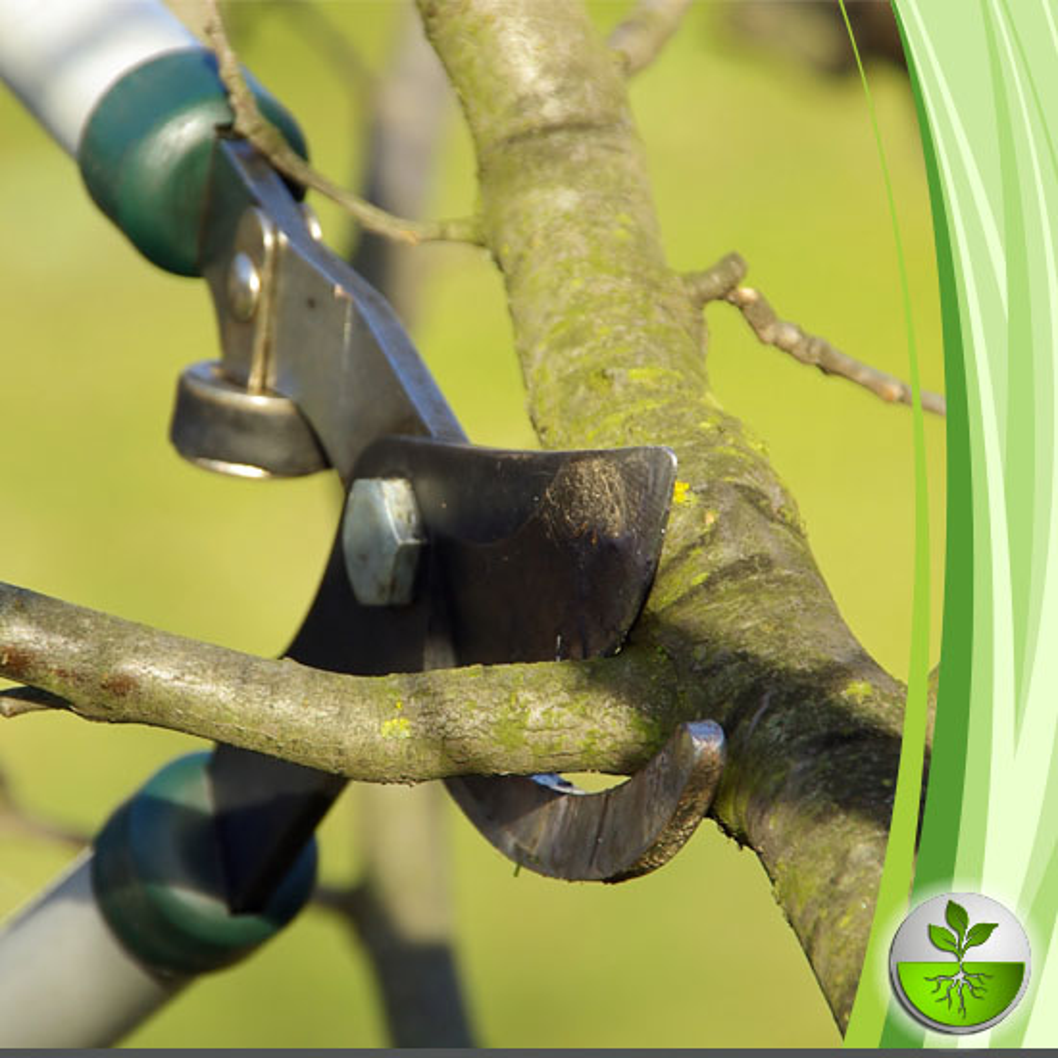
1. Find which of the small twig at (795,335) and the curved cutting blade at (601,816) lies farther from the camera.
The small twig.
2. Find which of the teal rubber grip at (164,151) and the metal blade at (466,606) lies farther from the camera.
The teal rubber grip.
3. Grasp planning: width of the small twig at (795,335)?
0.5cm.
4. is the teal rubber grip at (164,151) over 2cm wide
Yep.
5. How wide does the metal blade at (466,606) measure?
4.3cm.
